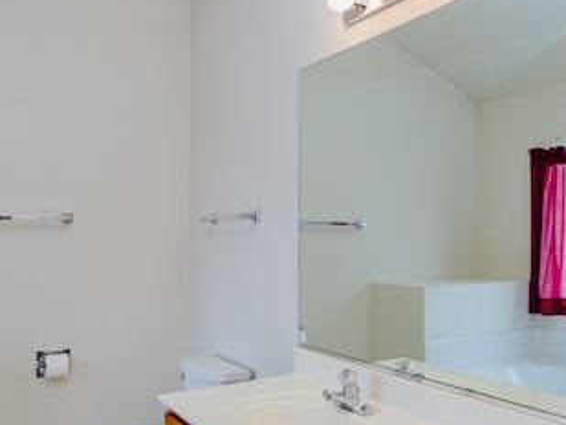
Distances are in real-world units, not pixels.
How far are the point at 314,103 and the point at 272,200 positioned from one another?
455mm

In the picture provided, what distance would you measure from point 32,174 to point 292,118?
4.43ft

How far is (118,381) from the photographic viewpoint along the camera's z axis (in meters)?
2.93

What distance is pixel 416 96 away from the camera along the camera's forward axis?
1.70 m

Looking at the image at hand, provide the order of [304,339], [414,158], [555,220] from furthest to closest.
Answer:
[304,339], [414,158], [555,220]

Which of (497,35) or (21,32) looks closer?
(497,35)

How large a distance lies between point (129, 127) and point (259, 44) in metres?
0.92

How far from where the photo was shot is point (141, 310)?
3009 mm

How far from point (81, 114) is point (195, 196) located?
670 millimetres

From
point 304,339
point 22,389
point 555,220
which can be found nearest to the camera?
point 555,220

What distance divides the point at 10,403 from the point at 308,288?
1618 millimetres

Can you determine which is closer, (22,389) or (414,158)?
(414,158)

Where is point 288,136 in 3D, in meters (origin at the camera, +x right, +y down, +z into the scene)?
(0.03, -0.29, 2.24)

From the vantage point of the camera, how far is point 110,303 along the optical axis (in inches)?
116

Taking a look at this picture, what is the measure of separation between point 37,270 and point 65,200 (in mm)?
354

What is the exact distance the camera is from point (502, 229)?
140cm

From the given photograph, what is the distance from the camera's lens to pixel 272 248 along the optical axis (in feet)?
7.64

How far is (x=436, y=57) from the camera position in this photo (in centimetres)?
161

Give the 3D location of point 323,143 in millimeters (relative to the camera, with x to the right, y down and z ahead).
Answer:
(147, -239, 2052)

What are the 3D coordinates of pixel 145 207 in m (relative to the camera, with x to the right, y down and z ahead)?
(-0.70, -0.02, 3.04)

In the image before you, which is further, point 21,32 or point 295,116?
point 21,32

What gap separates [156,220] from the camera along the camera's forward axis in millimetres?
3063

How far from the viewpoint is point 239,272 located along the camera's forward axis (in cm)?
259
